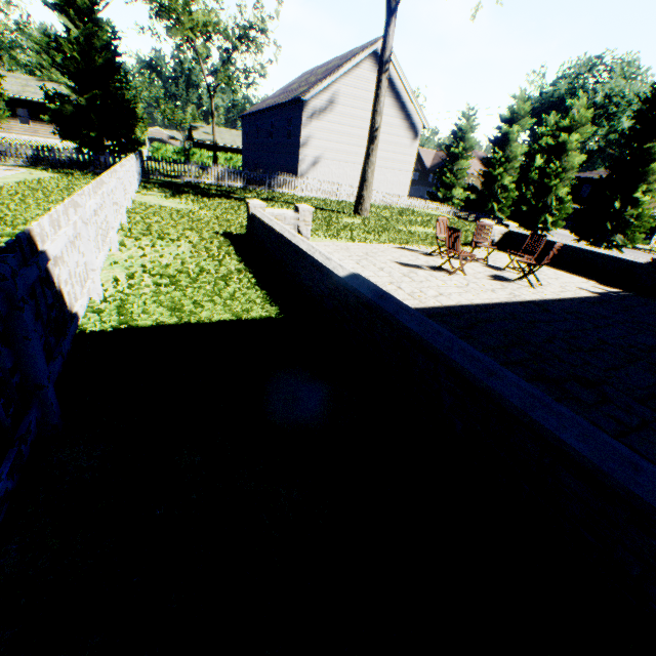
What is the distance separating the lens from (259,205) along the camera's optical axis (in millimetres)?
8531

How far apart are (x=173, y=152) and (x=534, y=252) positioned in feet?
146

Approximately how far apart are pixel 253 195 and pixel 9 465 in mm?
19724

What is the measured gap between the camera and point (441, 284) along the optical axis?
294 inches

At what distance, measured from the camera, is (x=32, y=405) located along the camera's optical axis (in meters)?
2.28

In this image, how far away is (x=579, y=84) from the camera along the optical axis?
60.8 metres

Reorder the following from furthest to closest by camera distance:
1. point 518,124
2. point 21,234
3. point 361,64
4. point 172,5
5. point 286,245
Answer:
point 172,5 > point 518,124 > point 361,64 > point 286,245 > point 21,234

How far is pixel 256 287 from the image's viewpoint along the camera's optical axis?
578 centimetres

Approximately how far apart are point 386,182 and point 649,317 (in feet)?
76.8

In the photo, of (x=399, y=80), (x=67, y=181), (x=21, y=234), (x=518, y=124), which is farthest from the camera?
(x=518, y=124)

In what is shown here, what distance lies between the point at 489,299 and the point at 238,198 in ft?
47.8

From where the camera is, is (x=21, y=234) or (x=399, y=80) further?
(x=399, y=80)

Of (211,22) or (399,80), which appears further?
(211,22)

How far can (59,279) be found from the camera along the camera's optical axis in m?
3.17

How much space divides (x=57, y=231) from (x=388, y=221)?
15143 millimetres

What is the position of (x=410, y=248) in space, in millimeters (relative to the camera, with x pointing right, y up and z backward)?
(2724, 2622, -10828)

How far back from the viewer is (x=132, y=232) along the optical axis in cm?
827

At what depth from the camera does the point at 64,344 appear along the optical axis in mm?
2975

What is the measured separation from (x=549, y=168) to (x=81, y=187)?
3102 cm

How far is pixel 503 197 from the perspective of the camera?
3092cm

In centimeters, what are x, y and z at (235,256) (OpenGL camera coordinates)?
(-208, 160, -736)

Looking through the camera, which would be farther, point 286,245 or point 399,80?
point 399,80

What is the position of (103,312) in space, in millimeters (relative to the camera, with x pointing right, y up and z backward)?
(-2937, 207, -4281)
